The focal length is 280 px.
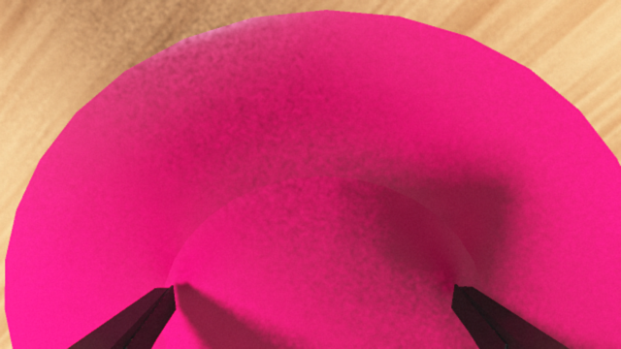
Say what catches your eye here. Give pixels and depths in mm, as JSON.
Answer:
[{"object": "plate", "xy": [320, 195], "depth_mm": 90}]

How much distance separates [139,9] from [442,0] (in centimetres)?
8.9

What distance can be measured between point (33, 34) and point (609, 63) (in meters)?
0.17

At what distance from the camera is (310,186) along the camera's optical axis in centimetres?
8.9

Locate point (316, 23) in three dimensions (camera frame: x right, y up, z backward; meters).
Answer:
(0.002, 0.037, -0.068)

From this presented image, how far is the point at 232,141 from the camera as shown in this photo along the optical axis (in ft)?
0.26

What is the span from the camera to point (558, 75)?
84 millimetres

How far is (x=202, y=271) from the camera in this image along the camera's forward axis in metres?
0.10

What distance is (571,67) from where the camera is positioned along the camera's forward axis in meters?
0.08

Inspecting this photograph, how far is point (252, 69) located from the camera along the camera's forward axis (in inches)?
2.85

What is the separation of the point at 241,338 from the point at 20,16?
0.13 m

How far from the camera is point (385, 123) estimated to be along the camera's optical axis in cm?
7.8

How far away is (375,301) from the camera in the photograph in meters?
0.10

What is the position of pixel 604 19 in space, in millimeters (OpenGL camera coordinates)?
(86, 45, -81)
